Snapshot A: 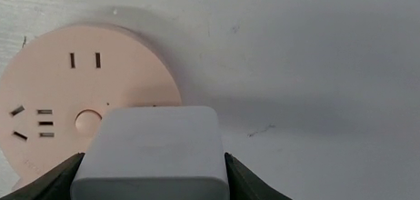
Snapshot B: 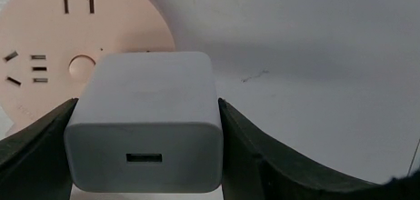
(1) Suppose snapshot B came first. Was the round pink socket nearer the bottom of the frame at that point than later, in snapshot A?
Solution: no
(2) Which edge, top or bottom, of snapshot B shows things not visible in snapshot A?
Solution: bottom
